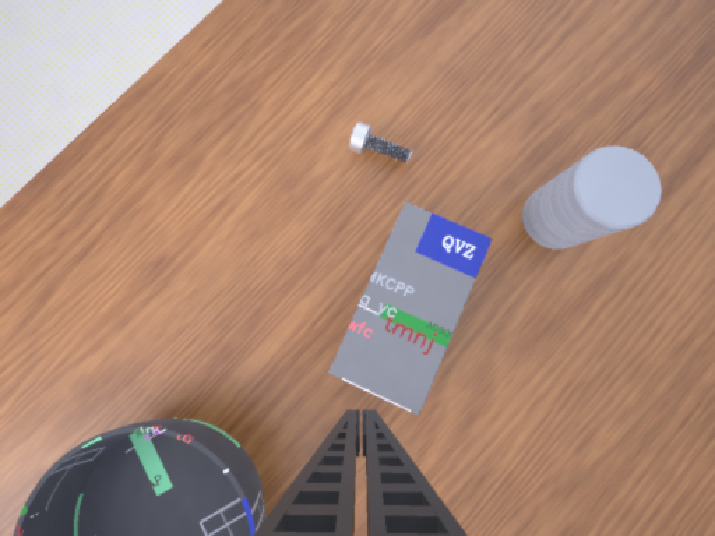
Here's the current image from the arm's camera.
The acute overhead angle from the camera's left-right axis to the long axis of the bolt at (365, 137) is 22°.
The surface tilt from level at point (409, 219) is 0°.
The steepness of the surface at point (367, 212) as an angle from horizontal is 0°.
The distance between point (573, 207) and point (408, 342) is 111 millimetres.
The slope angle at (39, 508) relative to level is 85°.
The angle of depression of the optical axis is 83°.
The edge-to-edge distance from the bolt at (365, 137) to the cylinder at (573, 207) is 83 millimetres.
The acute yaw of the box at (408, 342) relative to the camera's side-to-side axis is 66°.
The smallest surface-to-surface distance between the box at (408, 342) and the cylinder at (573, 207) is 38 millimetres.
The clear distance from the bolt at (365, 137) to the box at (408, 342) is 35 millimetres.
